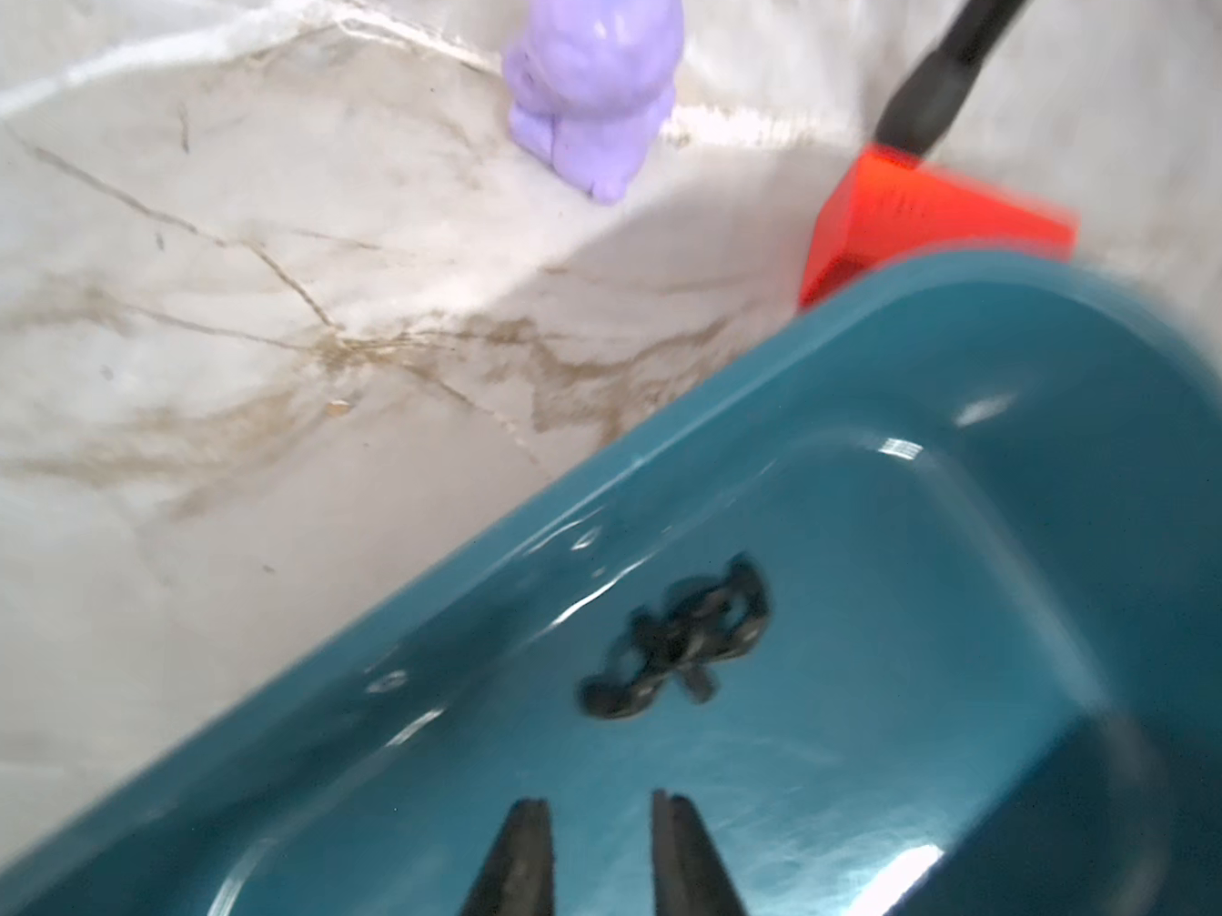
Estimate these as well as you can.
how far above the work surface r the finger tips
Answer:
About 5.1 cm
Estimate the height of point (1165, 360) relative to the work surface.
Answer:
About 6.5 cm
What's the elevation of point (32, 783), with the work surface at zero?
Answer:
About 0.0 cm
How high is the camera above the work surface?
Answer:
About 15.2 cm
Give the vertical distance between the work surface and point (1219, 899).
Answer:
About 1.8 cm
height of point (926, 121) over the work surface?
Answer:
About 2.2 cm
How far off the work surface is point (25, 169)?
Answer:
About 0.0 cm
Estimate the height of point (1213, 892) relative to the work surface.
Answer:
About 1.8 cm
